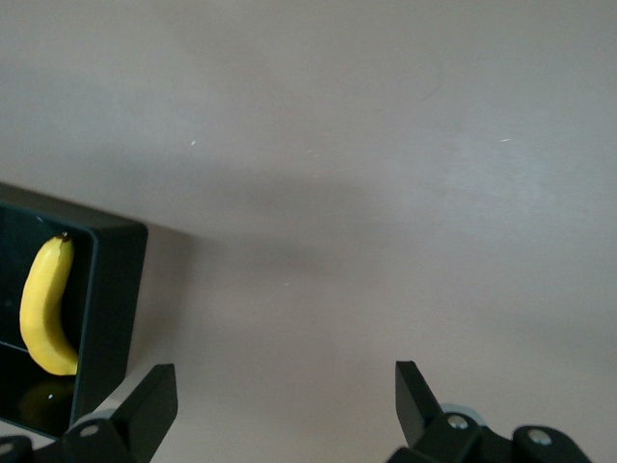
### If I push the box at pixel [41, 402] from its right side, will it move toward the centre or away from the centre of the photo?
away from the centre

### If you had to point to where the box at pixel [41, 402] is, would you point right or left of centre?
left

